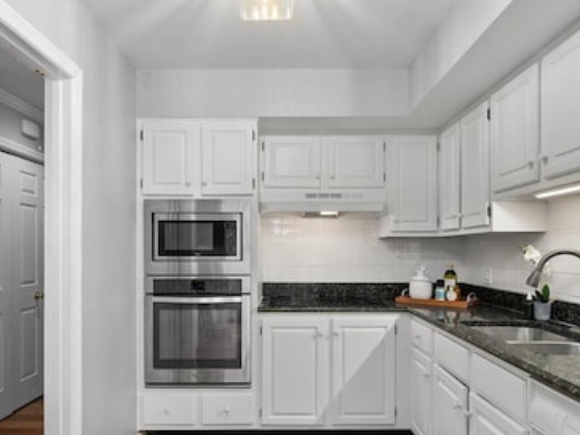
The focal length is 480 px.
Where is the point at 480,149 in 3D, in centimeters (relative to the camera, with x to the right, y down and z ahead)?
(111, -39, 288)

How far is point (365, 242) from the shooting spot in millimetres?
3832

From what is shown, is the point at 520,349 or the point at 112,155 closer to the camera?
the point at 520,349

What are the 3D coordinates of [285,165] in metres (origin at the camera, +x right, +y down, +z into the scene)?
(-0.04, -0.36, 3.56)

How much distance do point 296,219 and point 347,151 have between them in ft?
2.20

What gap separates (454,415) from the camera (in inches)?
89.3

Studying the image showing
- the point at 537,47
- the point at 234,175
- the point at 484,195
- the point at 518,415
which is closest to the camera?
the point at 518,415

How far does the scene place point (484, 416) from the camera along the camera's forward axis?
1.94m

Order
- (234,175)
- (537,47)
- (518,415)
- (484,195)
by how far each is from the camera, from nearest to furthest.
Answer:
(518,415) < (537,47) < (484,195) < (234,175)

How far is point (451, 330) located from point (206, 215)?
171 centimetres

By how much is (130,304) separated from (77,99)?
52.0 inches

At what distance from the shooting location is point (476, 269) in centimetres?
355

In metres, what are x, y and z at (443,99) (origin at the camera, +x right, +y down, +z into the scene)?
(0.93, -0.70, 3.01)

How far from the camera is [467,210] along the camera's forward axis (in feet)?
9.90

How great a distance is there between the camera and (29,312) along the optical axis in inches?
155

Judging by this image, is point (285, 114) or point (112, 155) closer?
point (112, 155)

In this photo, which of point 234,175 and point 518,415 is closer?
point 518,415

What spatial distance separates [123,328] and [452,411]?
1941 millimetres

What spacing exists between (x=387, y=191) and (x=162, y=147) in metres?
1.62

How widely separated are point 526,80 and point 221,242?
196cm

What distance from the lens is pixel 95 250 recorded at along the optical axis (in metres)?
2.48

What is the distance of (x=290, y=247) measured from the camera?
3.83 m

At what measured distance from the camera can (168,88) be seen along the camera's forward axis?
3334 mm
